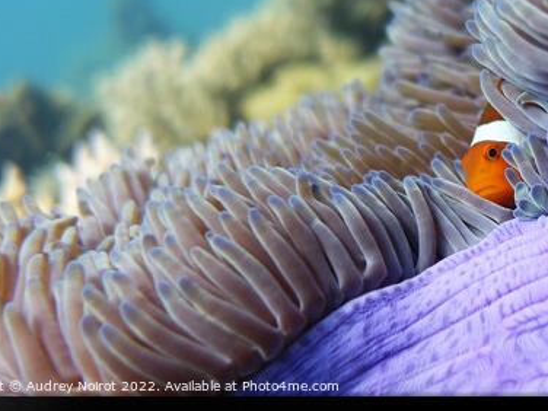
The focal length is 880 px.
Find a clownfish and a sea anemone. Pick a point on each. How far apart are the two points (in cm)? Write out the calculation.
Clownfish: at (490, 158), depth ~ 33.3 cm
Sea anemone: at (268, 206), depth ~ 31.7 cm
Gap in the image plane ~ 8.4 cm
Depth gap = 33.3 - 31.7 = 1.6 cm
Total distance = sqrt(gap in the image plane**2 + depth gap**2) = sqrt(8.4**2 + 1.6**2) = 8.6 cm
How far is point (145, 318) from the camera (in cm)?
29.9
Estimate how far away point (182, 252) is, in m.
0.31
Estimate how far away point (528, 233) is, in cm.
30.2
